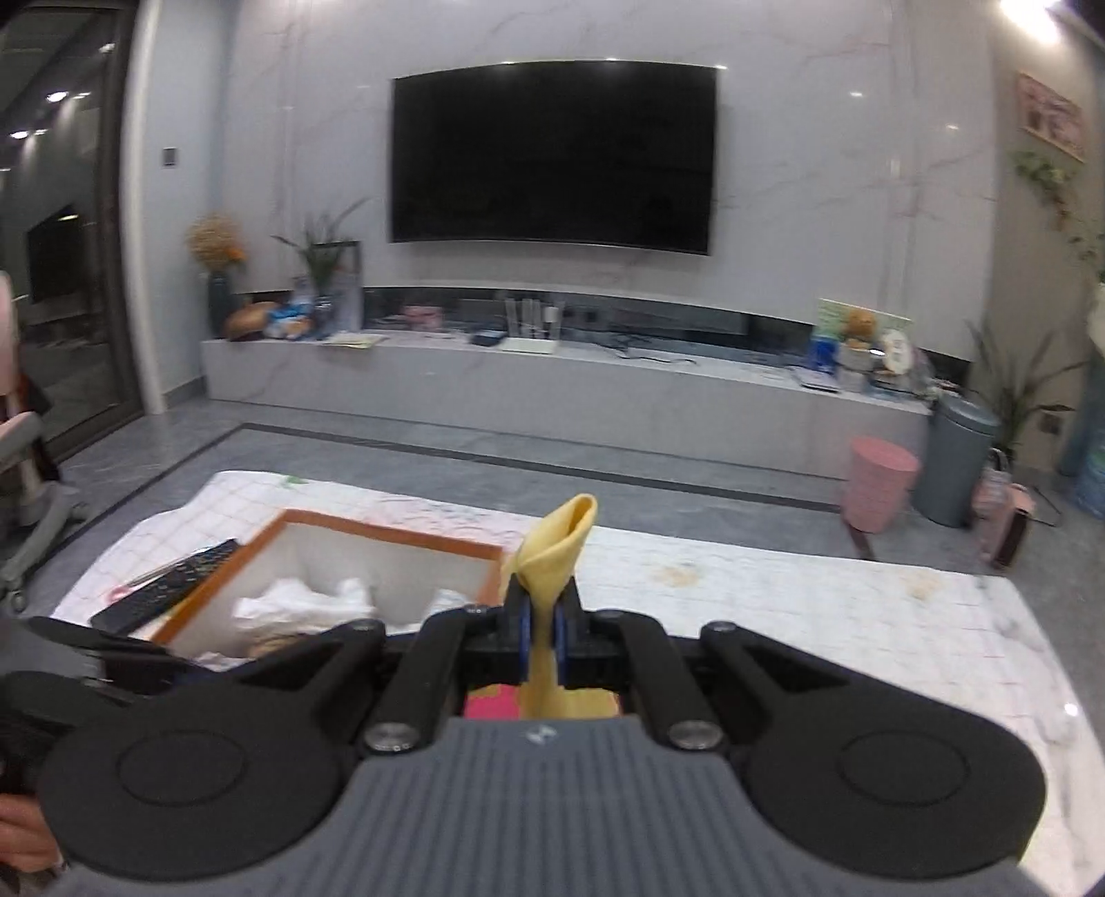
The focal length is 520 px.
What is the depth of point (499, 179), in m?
1.58
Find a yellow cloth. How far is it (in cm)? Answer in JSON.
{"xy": [553, 552], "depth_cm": 11.7}
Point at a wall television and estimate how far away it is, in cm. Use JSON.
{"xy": [553, 152], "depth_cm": 149.8}
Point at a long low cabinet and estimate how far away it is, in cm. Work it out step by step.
Location: (553, 386)
Edge pixels: (557, 439), (567, 358)
Size in pixels = sqrt((567 - 557)^2 + (439 - 358)^2) = 82 px
Actual size ≈ 28.2 cm
Distance from the camera = focal length * actual size / size in pixels = 520 * 28.2 / 82 = 178.8 cm
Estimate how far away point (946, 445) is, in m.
1.27
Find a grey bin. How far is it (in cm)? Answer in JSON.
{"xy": [963, 463], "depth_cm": 123.3}
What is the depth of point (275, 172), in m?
1.78
